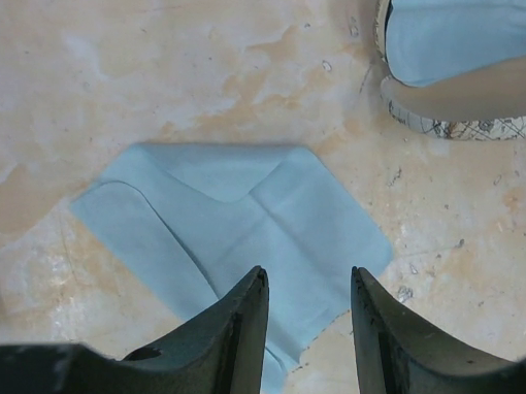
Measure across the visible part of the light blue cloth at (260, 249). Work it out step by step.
True size ≈ 12.7 cm
Edges: (152, 145), (332, 319)
Size in pixels = sqrt((332 - 152)^2 + (319 - 145)^2) = 250 px
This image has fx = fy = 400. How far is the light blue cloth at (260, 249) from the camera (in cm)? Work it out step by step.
Depth = focal length * true size / size in pixels = 400 * 12.7 / 250 = 20.3 cm
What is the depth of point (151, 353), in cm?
7.4
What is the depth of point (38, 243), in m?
0.190
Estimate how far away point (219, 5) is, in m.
0.199
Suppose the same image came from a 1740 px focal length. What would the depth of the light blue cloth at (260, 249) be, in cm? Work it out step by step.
Depth = focal length * true size / size in pixels = 1740 * 12.7 / 250 = 88.4 cm
